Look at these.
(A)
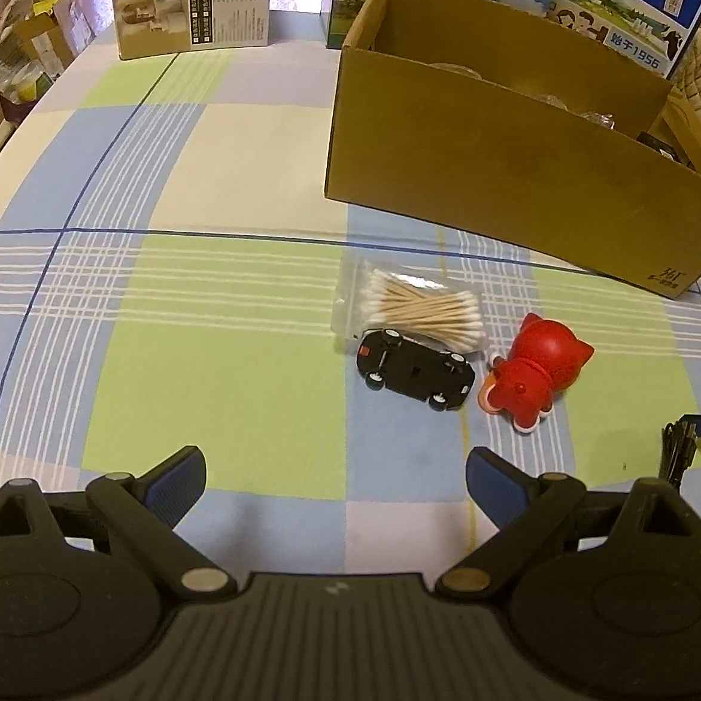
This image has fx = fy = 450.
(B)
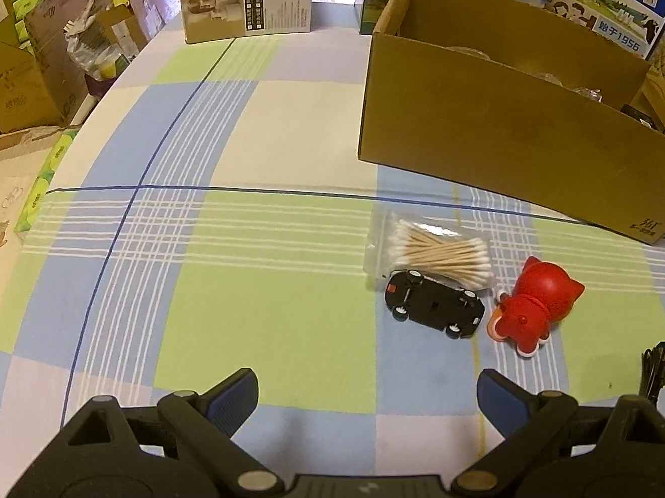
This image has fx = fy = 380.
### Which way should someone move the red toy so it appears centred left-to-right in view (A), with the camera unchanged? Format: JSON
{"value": "left"}

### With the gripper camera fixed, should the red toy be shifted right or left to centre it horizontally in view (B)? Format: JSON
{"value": "left"}

